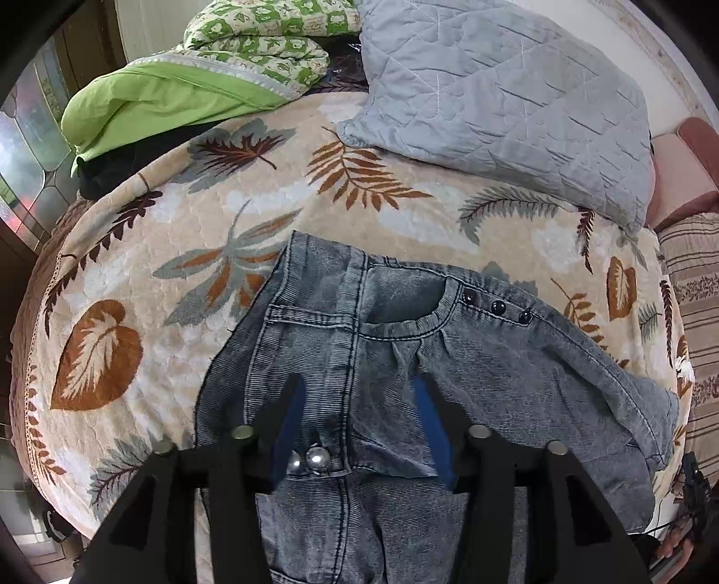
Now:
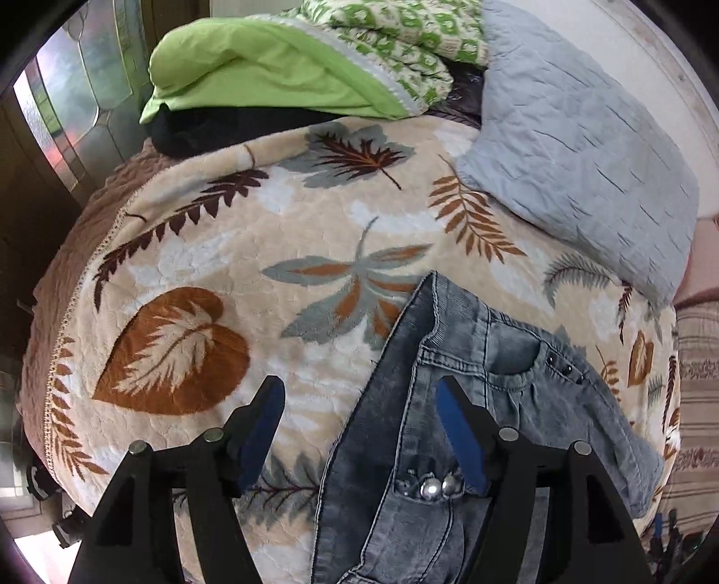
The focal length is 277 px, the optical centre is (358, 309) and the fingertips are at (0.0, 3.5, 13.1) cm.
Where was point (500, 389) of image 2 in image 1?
[380, 340]
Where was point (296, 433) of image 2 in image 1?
[178, 411]
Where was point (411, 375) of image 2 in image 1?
[258, 336]
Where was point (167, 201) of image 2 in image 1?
[88, 237]
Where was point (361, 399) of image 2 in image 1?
[211, 367]
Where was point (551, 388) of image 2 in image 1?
[479, 333]
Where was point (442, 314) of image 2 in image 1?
[297, 270]
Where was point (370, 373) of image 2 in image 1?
[225, 342]
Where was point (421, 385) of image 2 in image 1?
[268, 345]
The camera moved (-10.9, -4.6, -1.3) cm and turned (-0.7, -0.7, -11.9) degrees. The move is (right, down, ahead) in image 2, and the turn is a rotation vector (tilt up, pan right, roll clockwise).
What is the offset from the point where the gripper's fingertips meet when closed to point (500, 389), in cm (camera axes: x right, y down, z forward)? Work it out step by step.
In image 1: (380, 340)
Lens distortion: too large to triangulate
Estimated depth ≈ 20.3 cm
Right of the camera ≈ 11.9 cm
Down from the camera ≈ 6.8 cm
From the fingertips = (right, down, depth) - fingertips = (11.9, 6.8, 20.3) - (0.0, 3.5, 13.1) = (11.9, 3.3, 7.2) cm
Between the fingers? no
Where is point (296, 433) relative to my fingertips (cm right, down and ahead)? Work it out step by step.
In image 1: (178, 411)
Lens distortion: too large to triangulate
Estimated depth ≈ 19.3 cm
Right of the camera ≈ -4.7 cm
Down from the camera ≈ 9.5 cm
From the fingertips = (right, down, depth) - fingertips = (-4.7, 9.5, 19.3) - (0.0, 3.5, 13.1) = (-4.7, 6.0, 6.2) cm
Between the fingers? no
